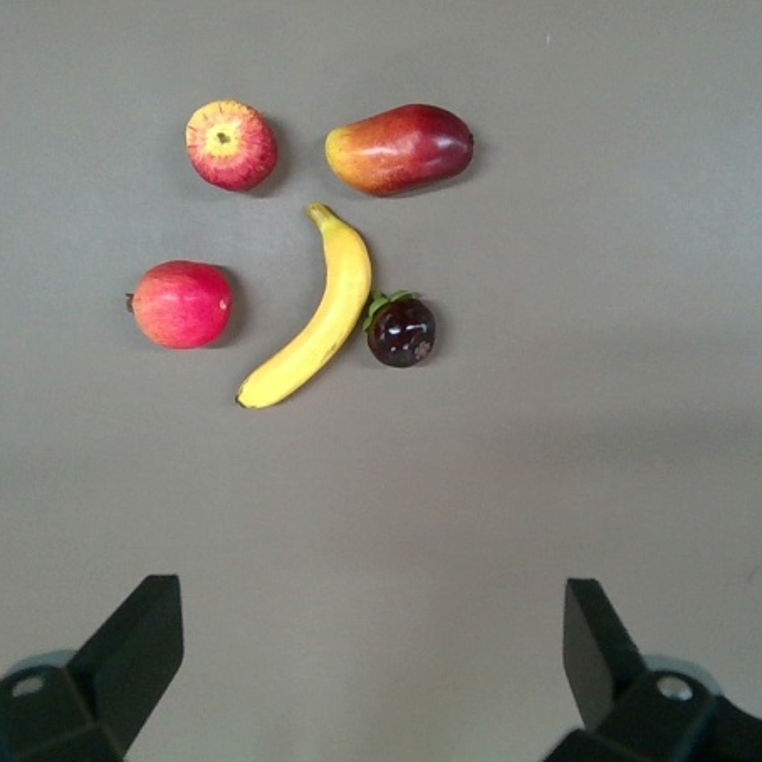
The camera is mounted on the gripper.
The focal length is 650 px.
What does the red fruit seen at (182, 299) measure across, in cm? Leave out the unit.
8.3
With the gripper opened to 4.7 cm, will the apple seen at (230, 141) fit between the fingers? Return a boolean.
false
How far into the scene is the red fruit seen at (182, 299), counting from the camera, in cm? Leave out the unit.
52.6
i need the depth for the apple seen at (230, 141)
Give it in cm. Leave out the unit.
51.1
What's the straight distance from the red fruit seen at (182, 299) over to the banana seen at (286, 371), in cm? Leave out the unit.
10.4
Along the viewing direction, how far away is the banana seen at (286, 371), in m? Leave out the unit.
0.563
